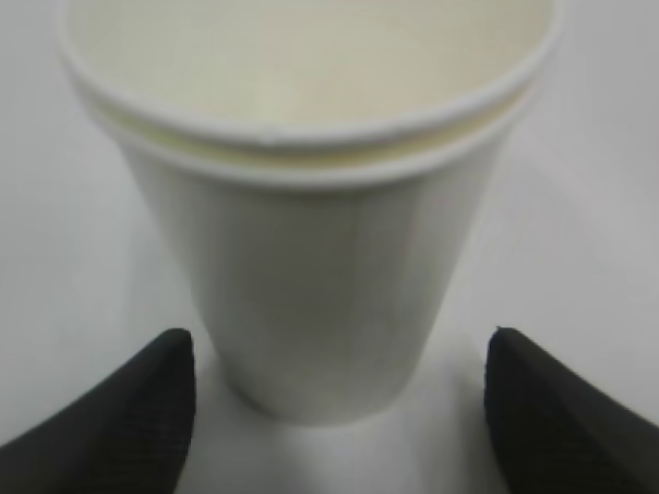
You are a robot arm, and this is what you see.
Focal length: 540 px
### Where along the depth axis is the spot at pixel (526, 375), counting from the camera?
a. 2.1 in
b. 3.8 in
b. 3.8 in

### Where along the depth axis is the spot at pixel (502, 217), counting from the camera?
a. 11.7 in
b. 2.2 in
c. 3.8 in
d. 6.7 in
d. 6.7 in

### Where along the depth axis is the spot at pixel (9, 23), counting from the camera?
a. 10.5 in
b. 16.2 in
a. 10.5 in

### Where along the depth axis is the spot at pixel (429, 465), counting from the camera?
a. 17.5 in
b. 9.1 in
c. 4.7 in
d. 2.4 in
c. 4.7 in

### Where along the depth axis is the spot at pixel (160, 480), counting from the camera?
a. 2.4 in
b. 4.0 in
b. 4.0 in

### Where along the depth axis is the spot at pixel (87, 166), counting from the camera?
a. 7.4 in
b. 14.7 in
a. 7.4 in

